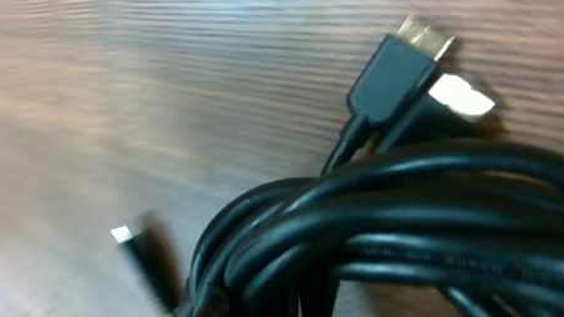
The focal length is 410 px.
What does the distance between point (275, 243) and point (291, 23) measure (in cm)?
7.0

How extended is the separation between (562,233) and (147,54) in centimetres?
14.1

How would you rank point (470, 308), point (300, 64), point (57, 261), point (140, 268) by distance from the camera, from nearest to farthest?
1. point (470, 308)
2. point (300, 64)
3. point (140, 268)
4. point (57, 261)

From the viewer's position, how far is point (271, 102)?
0.132 metres

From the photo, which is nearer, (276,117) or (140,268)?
(276,117)

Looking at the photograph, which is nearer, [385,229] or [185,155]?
[385,229]

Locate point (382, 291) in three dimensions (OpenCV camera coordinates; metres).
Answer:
(0.030, 0.040, 0.127)

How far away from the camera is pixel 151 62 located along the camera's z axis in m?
0.156

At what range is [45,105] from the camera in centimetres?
20.4

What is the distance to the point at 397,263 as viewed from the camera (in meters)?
0.082

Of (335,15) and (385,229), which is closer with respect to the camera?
(385,229)

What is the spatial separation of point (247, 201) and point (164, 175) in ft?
0.239

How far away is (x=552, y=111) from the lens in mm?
95

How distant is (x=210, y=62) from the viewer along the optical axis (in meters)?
0.141

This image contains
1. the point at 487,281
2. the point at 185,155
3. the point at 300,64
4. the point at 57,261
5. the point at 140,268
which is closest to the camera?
the point at 487,281

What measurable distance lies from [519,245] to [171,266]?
141 millimetres

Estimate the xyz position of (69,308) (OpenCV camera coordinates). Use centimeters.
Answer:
(-13.1, 9.3, 24.0)

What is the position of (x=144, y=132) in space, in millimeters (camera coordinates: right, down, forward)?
(-58, -11, 168)

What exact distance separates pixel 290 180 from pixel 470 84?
4.9 cm

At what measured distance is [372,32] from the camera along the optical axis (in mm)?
111

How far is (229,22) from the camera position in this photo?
13.4cm

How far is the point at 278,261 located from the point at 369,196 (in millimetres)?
22

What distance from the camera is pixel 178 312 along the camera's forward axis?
0.177 meters
